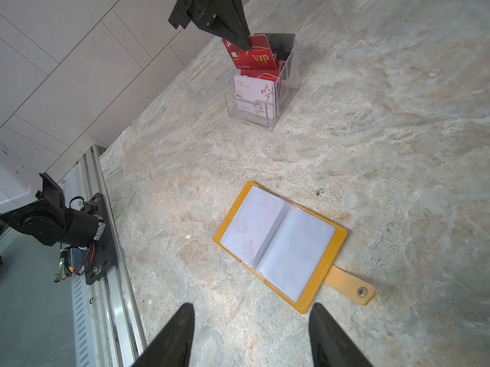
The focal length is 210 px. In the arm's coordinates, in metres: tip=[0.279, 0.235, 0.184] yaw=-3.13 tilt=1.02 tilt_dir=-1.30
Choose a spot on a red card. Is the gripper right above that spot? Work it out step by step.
Red card: at (255, 57)
Where the gripper would land: (304, 316)
Offset right in the picture: about -0.015 m
Offset up in the picture: about 0.342 m
Picture right, in the arm's axes = (cos(yaw), sin(yaw)) = (cos(-3.13), sin(-3.13)) = (-1.000, -0.012)
Picture up, in the arm's axes = (-sin(yaw), cos(yaw)) = (0.012, -1.000)
Move = offset right * picture right + offset up * picture up = -0.015 * (-1.000, -0.012) + 0.342 * (0.012, -1.000) = (0.019, -0.342) m
Goal = tip + move = (0.279, 0.235) + (0.019, -0.342) = (0.298, -0.107) m
Distance to move = sqrt(0.019^2 + (-0.342)^2) = 0.343 m
Lined up (within 0.02 m)? 0.343 >= 0.02, so no
